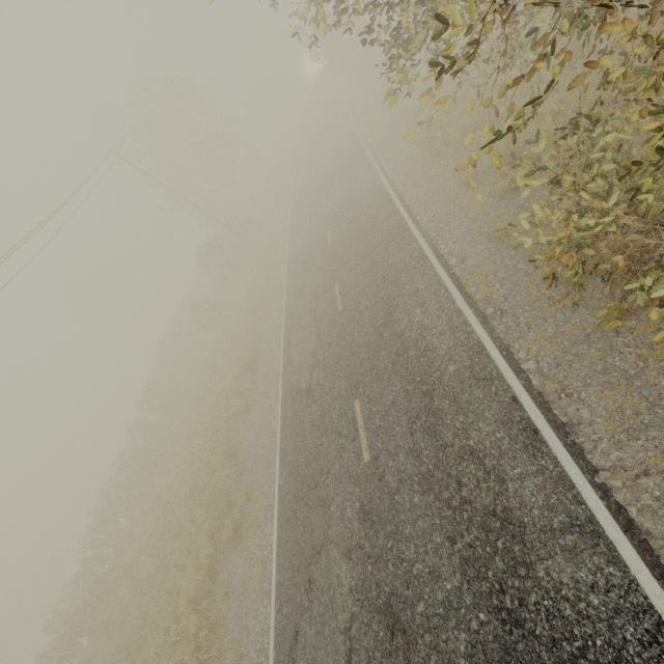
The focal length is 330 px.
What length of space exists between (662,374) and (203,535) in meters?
13.1

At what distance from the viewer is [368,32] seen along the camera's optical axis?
5.96 m

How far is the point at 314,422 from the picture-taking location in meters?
9.98

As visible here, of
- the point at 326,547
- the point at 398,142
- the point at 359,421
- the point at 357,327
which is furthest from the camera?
the point at 398,142

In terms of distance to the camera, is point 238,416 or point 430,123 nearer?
point 430,123

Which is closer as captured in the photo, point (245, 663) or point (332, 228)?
point (245, 663)

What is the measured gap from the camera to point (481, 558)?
16.9 ft

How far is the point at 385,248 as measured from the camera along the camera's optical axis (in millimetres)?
12070

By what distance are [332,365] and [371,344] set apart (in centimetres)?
167

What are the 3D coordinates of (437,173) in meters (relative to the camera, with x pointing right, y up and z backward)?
(3.88, 5.82, -12.22)

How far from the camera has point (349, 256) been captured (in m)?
13.8

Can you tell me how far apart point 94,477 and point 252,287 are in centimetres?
2733

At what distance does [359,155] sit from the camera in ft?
65.0

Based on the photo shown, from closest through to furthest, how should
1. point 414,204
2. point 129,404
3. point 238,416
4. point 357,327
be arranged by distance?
1. point 357,327
2. point 414,204
3. point 238,416
4. point 129,404

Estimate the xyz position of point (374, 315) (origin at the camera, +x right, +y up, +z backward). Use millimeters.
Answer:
(1321, 506, -10438)

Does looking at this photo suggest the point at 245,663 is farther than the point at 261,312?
No

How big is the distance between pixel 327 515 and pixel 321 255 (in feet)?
37.9

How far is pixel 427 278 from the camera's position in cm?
955

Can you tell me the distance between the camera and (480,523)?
5418mm

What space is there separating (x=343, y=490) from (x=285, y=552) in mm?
2366

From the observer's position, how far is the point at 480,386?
6.67 m

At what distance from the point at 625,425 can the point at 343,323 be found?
25.8 feet
